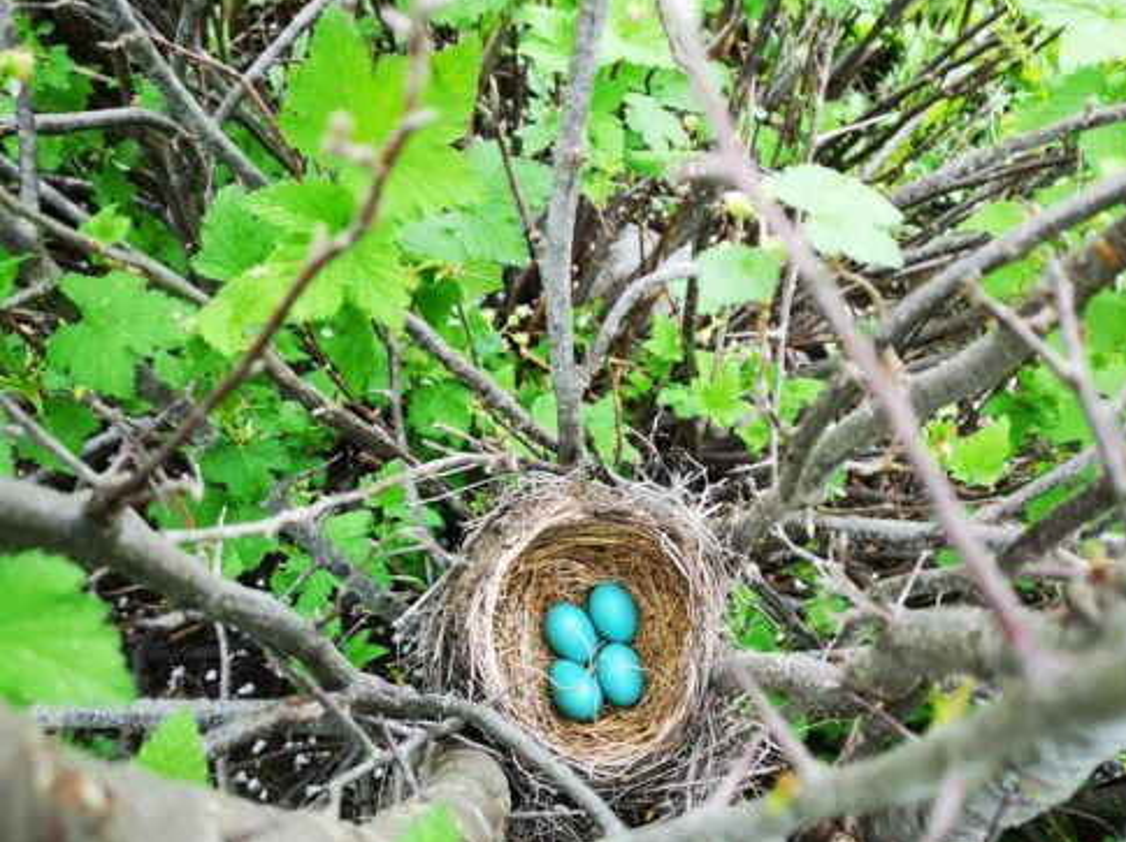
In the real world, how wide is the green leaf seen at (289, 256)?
approximately 6.3 centimetres
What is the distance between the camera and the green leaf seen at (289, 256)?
approximately 48.0 centimetres
